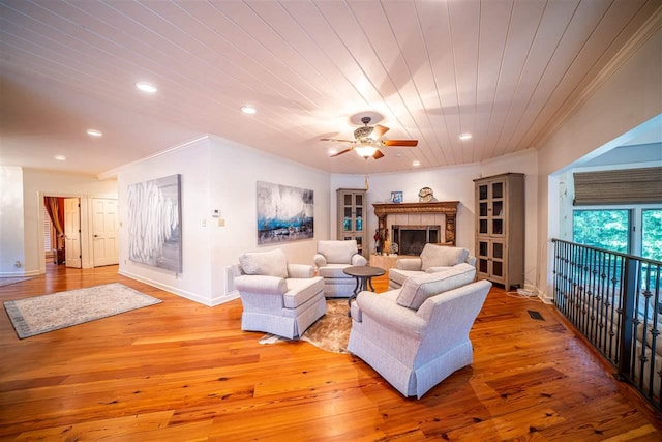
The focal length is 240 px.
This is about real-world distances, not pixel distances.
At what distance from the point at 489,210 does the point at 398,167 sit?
80.5 inches

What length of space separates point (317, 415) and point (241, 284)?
4.81ft

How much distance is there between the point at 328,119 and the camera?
2787mm

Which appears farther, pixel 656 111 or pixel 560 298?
pixel 560 298

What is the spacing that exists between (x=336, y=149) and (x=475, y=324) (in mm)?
3230

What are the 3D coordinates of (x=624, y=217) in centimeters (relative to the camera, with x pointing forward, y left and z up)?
(393, -488, 5)

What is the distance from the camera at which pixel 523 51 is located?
1.67 metres

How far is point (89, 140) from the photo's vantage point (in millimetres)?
3555

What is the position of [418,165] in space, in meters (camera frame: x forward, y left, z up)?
(5.29, -1.96, 1.25)

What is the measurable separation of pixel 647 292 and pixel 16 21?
14.9 feet

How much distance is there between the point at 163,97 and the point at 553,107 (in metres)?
4.05

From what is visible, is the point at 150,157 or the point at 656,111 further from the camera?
the point at 150,157

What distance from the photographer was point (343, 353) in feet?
7.38

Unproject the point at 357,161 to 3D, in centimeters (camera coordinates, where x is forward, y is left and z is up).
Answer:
(500, -56, 125)

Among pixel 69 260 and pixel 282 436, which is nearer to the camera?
pixel 282 436

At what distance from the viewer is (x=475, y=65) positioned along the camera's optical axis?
1834 millimetres

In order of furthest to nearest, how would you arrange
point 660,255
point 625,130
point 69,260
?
point 69,260
point 660,255
point 625,130

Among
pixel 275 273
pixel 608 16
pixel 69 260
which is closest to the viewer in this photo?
pixel 608 16

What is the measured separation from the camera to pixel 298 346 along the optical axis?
2385 millimetres

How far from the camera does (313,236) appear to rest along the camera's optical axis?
220 inches

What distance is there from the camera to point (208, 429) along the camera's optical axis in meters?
1.48

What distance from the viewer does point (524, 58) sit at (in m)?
1.75

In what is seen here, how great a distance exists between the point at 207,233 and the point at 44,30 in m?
2.43
